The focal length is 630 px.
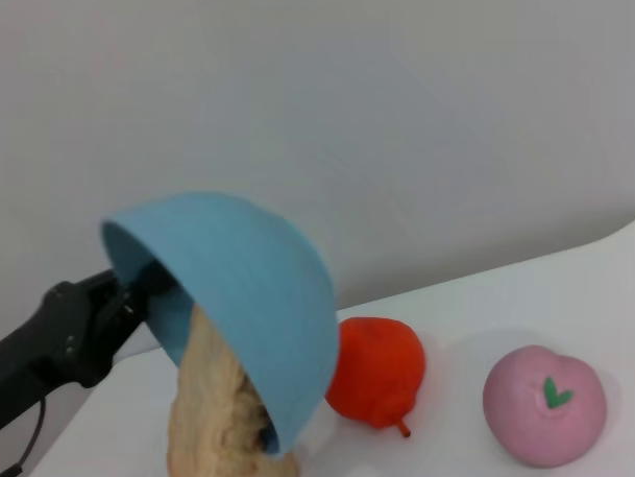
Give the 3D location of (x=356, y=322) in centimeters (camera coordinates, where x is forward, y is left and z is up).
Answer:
(49.5, -3.0, -6.6)

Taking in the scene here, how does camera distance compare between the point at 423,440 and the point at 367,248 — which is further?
the point at 367,248

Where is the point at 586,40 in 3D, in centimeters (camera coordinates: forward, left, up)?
(41.5, -17.6, 13.0)

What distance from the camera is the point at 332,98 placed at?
51.7cm

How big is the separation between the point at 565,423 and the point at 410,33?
0.910 feet

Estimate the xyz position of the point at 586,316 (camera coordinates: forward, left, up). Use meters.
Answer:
(0.432, -0.183, -0.053)

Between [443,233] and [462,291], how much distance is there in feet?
0.20

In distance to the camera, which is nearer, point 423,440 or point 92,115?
point 423,440

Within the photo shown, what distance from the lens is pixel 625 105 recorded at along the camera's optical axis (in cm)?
44.1

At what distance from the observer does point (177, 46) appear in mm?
533

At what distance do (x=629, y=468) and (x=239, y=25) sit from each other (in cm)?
39.9

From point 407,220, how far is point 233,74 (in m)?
0.20

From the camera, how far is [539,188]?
1.683 ft

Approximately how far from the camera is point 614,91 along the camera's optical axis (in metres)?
0.43

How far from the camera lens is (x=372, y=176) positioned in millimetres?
558

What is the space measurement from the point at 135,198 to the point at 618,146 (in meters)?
0.47

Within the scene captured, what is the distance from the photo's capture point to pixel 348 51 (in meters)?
0.48

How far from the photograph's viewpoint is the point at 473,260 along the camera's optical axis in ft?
1.92

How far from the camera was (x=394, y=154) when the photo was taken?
0.54 metres

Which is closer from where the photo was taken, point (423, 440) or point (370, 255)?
point (423, 440)

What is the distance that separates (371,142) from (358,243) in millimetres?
120
